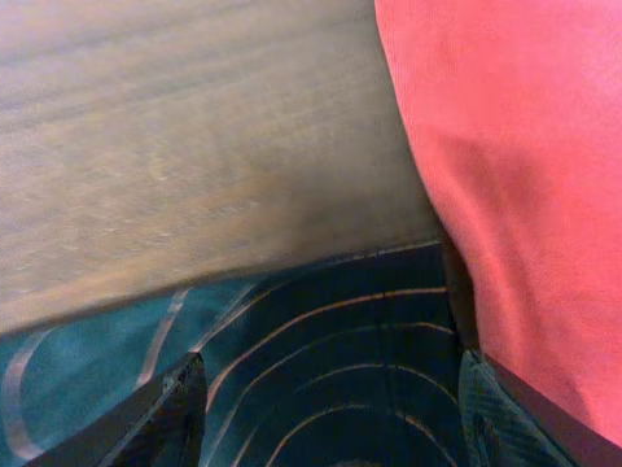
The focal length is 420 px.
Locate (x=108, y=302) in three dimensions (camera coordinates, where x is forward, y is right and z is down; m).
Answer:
(0.130, -0.061, 0.021)

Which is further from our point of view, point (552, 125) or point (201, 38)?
point (201, 38)

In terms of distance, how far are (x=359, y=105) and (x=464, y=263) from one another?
5.6 centimetres

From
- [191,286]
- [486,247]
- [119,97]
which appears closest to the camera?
[486,247]

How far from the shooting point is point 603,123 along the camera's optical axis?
0.106 m

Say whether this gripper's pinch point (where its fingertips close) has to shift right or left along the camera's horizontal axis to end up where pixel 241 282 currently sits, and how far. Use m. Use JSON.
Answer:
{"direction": "left", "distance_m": 0.024}

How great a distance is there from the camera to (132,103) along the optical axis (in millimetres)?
144

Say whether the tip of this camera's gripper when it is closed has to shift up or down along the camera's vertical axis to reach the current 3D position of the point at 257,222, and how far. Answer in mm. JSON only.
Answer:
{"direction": "up", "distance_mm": 38}

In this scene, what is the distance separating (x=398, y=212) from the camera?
11.8 cm

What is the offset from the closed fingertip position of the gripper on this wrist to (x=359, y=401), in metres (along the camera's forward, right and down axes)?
(0.014, 0.009, 0.009)

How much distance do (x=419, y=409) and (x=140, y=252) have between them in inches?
3.64

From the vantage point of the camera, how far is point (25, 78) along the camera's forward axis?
156 mm

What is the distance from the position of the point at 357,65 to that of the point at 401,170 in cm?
3.8

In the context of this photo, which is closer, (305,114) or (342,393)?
(342,393)

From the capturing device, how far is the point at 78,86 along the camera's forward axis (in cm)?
15.1

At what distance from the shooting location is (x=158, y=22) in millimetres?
150

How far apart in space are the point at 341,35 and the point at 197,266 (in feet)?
0.280

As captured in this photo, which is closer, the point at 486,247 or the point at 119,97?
the point at 486,247

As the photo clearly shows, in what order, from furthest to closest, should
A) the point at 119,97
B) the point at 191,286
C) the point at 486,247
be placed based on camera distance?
the point at 119,97
the point at 191,286
the point at 486,247

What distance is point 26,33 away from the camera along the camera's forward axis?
16.1 cm

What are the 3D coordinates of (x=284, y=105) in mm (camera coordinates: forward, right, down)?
(133, -8, -40)

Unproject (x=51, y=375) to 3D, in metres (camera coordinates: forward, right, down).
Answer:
(0.128, -0.077, 0.042)

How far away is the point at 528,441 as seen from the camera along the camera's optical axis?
2.37 inches

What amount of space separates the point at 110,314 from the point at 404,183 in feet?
0.314

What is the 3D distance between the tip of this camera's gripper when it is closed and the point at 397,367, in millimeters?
23

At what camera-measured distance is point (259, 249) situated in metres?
0.124
